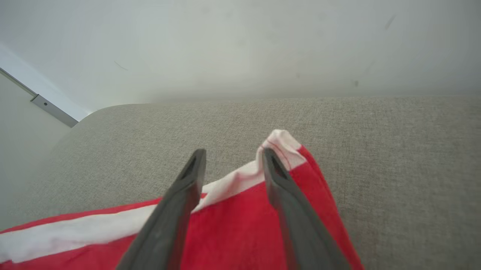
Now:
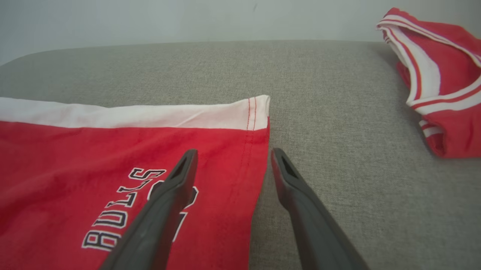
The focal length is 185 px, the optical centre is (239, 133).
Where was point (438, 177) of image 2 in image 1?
out of view
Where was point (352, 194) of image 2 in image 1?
out of view
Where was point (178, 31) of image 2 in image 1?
[221, 88]
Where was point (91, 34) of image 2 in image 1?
[126, 91]
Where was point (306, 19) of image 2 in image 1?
[441, 70]
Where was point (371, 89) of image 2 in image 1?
out of view
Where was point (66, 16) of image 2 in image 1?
[99, 74]
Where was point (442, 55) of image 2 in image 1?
out of view
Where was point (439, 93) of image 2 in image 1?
out of view
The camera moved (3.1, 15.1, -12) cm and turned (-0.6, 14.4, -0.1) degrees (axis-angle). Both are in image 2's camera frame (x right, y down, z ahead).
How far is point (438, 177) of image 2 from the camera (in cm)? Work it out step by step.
Same point in image 1: out of view, so can't triangulate
Depth ≈ 11.4 cm
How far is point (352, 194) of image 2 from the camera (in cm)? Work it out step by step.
Same point in image 1: out of view, so can't triangulate
Depth ≈ 11.1 cm
